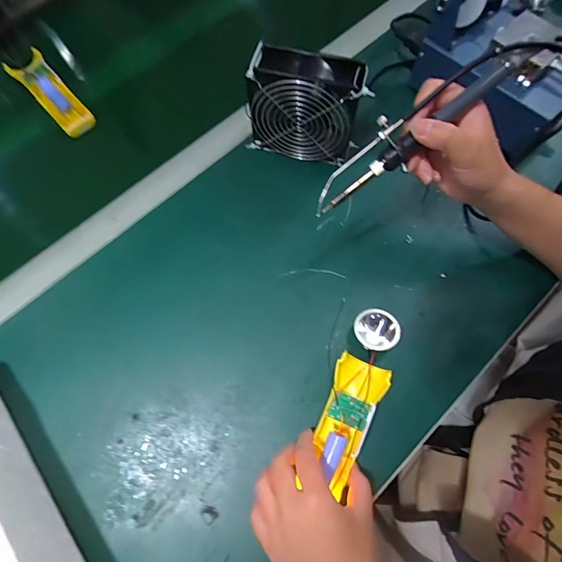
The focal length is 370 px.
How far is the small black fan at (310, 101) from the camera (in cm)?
43.4
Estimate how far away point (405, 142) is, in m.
0.304
